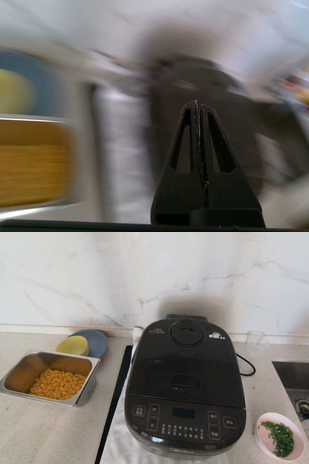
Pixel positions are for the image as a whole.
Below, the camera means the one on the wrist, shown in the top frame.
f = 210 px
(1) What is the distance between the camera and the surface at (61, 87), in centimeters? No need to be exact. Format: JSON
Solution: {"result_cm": 54}
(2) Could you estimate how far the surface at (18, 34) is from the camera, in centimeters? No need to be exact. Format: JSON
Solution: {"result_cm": 50}
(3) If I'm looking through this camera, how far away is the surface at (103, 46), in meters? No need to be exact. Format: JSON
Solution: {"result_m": 0.59}
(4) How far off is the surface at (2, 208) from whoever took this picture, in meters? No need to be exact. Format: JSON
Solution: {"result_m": 0.35}
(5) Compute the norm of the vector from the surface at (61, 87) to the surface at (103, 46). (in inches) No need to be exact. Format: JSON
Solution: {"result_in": 6}
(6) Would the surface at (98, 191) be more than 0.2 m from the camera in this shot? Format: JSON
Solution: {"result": true}
